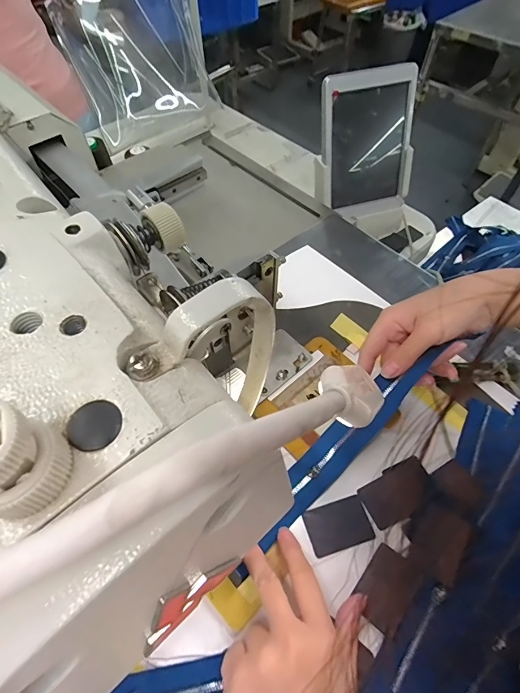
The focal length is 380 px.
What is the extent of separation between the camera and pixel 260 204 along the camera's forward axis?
0.562 m

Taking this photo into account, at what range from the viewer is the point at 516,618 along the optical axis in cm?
28.6

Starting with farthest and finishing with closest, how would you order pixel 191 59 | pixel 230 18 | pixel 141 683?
pixel 230 18
pixel 191 59
pixel 141 683

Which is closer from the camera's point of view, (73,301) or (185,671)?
(73,301)

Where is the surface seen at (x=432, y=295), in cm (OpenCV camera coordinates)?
(15.1, -4.5, 33.4)

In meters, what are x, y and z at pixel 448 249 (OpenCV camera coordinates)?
(0.425, -0.220, 0.857)

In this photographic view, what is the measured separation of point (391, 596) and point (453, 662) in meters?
0.052

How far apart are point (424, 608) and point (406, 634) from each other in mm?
22

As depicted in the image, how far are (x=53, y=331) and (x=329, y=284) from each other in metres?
0.412

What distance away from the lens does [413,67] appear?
1.783ft

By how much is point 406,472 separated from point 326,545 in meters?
0.094

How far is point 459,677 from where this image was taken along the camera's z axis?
10.51 inches

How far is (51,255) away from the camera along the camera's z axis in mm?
121

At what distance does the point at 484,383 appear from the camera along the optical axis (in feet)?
1.264

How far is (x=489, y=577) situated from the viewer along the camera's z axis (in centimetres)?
29.9

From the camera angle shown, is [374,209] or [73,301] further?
[374,209]

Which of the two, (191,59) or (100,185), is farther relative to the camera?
(191,59)

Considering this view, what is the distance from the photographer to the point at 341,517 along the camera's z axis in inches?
12.64

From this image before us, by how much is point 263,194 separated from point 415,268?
25.3 centimetres

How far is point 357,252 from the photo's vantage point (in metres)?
0.509

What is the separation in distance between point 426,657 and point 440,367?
21.3cm

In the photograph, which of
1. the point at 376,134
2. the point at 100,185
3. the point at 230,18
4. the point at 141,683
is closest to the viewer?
the point at 141,683

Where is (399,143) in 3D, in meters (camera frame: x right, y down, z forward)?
(0.228, -0.335, 0.617)
